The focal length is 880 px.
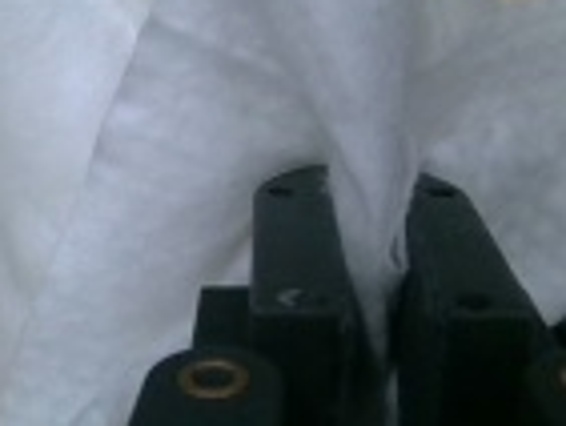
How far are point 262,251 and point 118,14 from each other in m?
0.054

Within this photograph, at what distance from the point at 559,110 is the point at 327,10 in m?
0.037

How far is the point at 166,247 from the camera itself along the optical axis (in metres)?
0.120

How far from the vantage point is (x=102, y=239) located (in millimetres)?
118

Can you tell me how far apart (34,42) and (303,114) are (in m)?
0.047

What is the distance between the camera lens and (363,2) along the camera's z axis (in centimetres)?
11.3

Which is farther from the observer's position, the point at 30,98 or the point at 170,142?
the point at 30,98

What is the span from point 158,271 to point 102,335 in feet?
0.038

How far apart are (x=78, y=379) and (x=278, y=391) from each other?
56 millimetres

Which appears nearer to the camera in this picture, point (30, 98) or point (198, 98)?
point (198, 98)

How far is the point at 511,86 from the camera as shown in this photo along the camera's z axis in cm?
12.8

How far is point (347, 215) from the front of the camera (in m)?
0.101

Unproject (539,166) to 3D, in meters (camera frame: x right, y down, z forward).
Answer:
(0.036, -0.007, 0.123)

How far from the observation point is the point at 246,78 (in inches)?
4.76

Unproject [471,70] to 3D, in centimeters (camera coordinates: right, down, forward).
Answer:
(2.8, -2.2, 13.2)

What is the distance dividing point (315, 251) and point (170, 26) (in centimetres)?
4.8

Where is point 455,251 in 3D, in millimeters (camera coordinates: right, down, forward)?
(17, 4, 87)

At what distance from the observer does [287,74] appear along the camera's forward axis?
4.74 inches

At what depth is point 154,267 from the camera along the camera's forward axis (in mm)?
120

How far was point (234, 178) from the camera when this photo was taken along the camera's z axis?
12.2 cm
